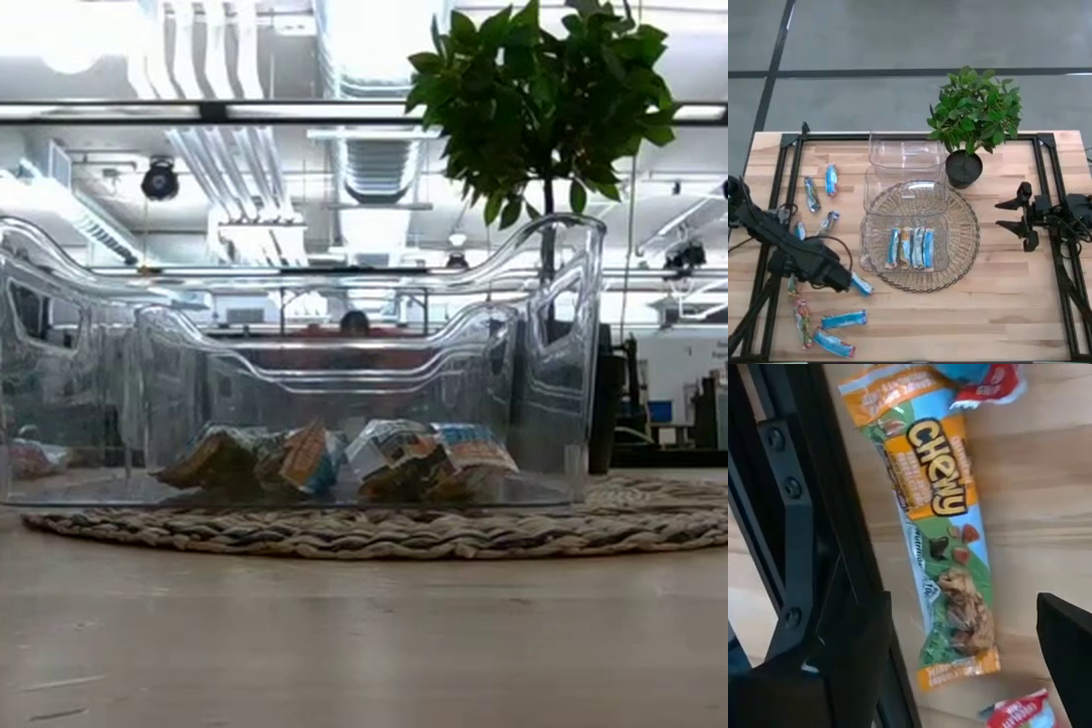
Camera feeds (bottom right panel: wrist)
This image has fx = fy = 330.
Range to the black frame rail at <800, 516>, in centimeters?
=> Approximately 13.7 centimeters.
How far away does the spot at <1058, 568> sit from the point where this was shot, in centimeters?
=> Close to 11.9 centimeters.
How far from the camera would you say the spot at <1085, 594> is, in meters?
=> About 0.117 meters.
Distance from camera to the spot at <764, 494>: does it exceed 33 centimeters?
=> No.
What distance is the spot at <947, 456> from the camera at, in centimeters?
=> 11.0 centimeters or so.
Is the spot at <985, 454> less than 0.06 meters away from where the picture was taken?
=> No.
